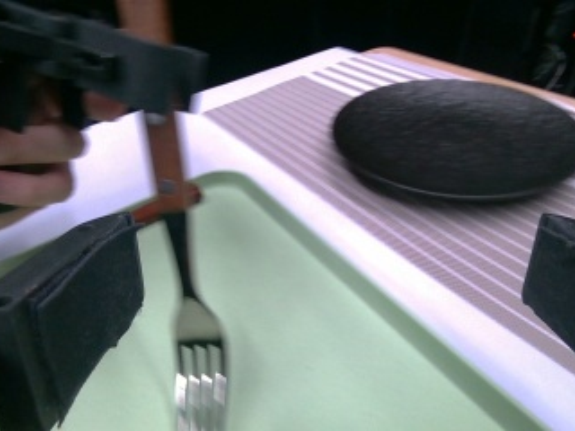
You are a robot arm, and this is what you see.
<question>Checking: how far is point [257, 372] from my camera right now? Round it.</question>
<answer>20 cm.</answer>
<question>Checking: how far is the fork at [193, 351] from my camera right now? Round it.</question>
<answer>18 cm.</answer>
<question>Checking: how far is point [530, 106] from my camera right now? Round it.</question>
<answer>35 cm.</answer>
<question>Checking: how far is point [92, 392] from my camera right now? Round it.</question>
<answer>20 cm.</answer>
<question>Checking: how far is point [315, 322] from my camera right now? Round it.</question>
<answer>22 cm.</answer>
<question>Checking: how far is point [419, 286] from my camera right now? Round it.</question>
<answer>23 cm.</answer>
